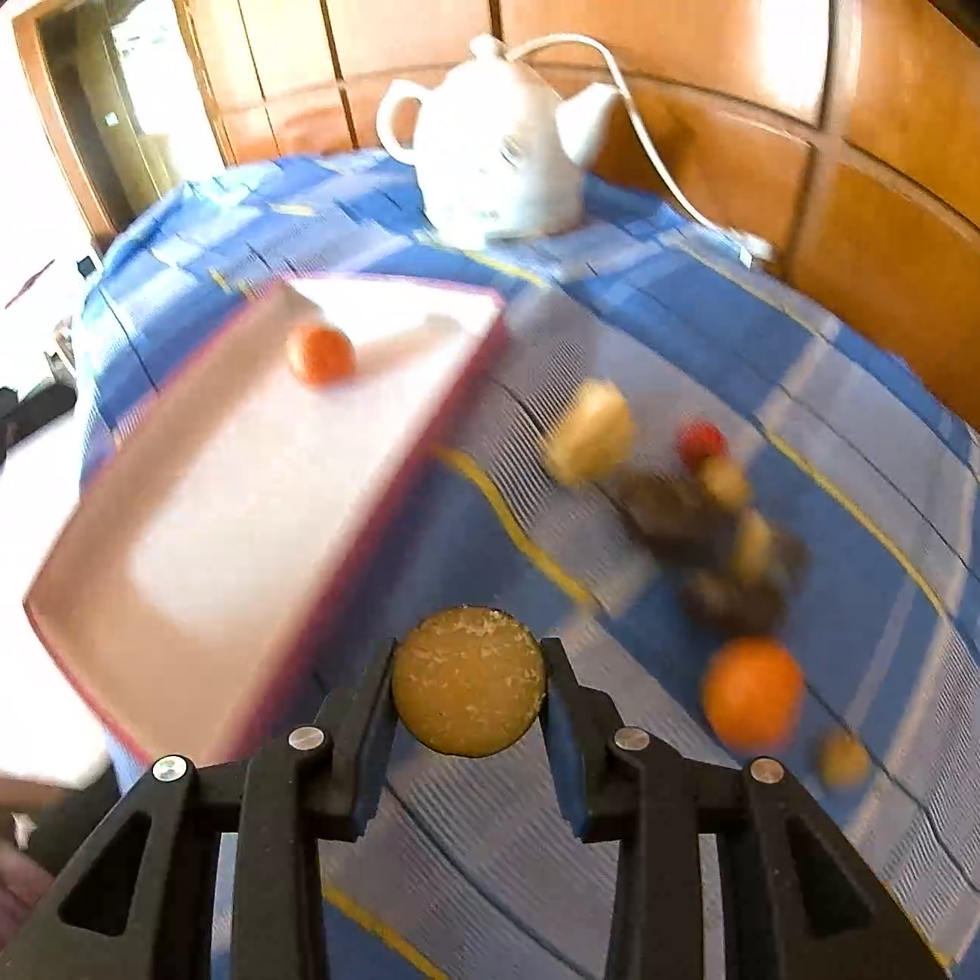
**Question:** If the orange located at (x=751, y=678) were in the middle of the frame, which direction, right or left, would the camera turn to put the small yellow ball-shaped fruit located at (x=470, y=665) there instead?
[1] left
[2] right
**Answer:** [1] left

**Question:** If objects are stored in an array ordered by image column, with index 0 at the left, which gets index 0: the orange located at (x=751, y=678) or the kettle?
[1] the orange
[2] the kettle
**Answer:** [2] the kettle

**Question:** If objects in the photo were listed from top to bottom, which of the kettle or the orange located at (x=751, y=678) would come later?
[1] the kettle
[2] the orange
**Answer:** [2] the orange

**Question:** If y grows downward from the top of the photo, does the kettle have a bigger y than the small yellow ball-shaped fruit located at (x=470, y=665)?
[1] no
[2] yes
**Answer:** [1] no

**Question:** Which wording, farther from or closer to, turns 'the kettle is ___ the lens than the orange located at (x=751, y=678)' into an incorrect statement?
[1] closer to
[2] farther from
**Answer:** [1] closer to

